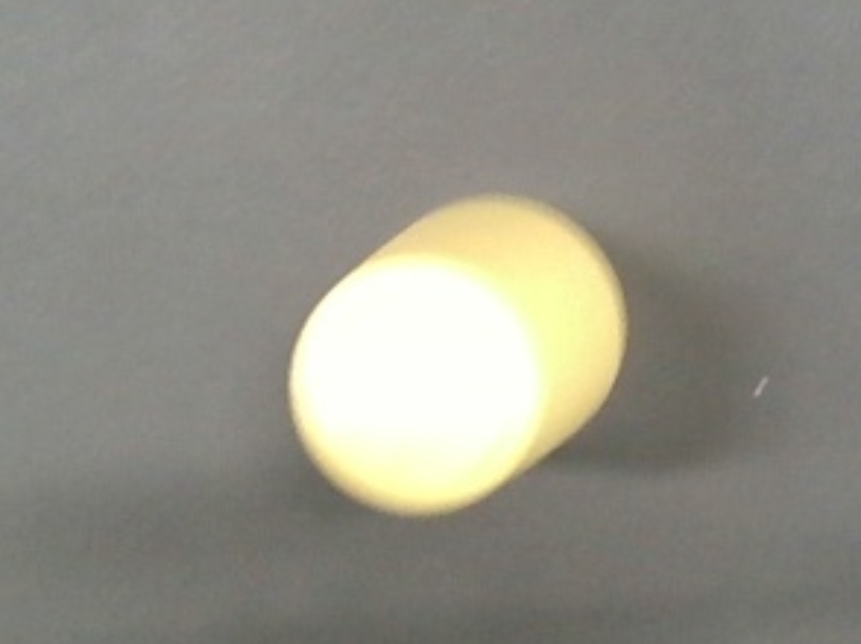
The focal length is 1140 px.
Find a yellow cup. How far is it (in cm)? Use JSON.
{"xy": [467, 346], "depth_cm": 24.6}
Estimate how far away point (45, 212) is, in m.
0.34
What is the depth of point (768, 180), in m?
0.31
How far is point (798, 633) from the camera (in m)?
0.33
